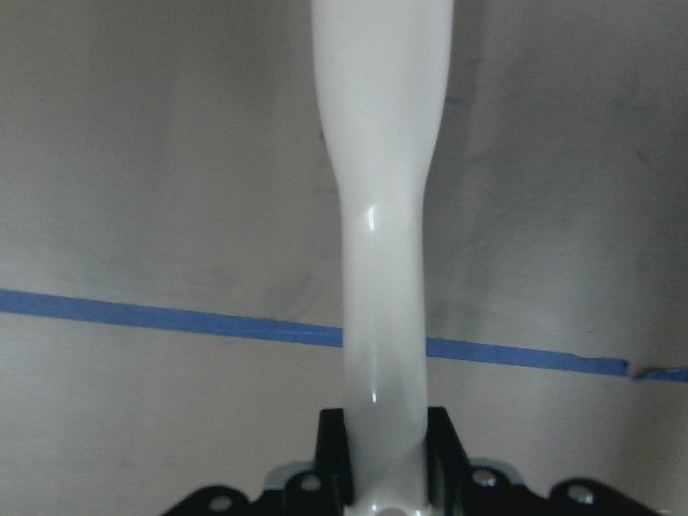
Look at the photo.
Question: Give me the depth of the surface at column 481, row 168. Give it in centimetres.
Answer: The camera is 23.9 cm from the surface at column 481, row 168.

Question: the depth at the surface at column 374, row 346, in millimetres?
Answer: 140 mm.

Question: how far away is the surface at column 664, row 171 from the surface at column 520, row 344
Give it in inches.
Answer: Roughly 4.6 in in a straight line.

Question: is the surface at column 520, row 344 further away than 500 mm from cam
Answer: no

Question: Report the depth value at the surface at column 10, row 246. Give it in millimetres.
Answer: 205 mm or so.

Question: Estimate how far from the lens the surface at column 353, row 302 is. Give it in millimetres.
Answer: It's 144 mm away.

